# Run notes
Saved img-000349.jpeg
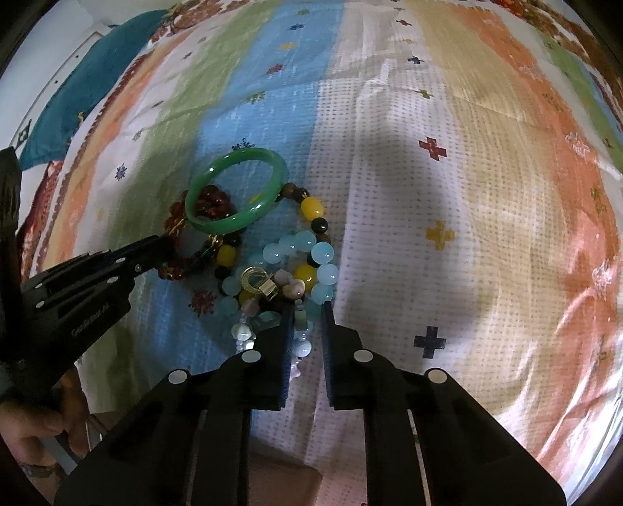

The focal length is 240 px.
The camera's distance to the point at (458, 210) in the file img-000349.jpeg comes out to 11.7 cm.
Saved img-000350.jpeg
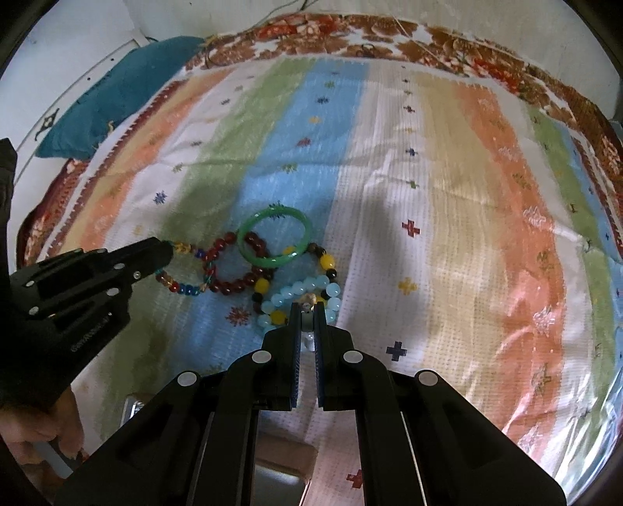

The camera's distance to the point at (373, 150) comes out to 26.8 cm.
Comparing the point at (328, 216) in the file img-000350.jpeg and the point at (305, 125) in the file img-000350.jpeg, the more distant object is the point at (305, 125) in the file img-000350.jpeg.
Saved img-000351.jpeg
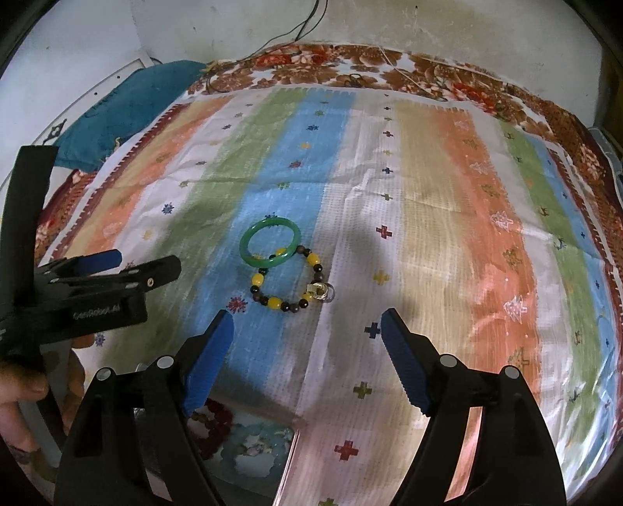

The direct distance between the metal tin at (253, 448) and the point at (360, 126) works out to 49.5 cm.
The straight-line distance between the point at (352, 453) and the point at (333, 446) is 1.7 cm.
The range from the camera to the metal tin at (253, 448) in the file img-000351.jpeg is 15.7 cm.
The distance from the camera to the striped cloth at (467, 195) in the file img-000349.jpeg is 11.8 cm.
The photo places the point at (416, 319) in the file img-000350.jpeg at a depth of 18.1 cm.
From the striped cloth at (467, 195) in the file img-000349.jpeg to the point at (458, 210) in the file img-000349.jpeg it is 1.4 cm.
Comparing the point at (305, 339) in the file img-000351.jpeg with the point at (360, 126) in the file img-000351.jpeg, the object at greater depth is the point at (360, 126) in the file img-000351.jpeg.
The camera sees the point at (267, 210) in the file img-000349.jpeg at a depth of 14.2 cm.
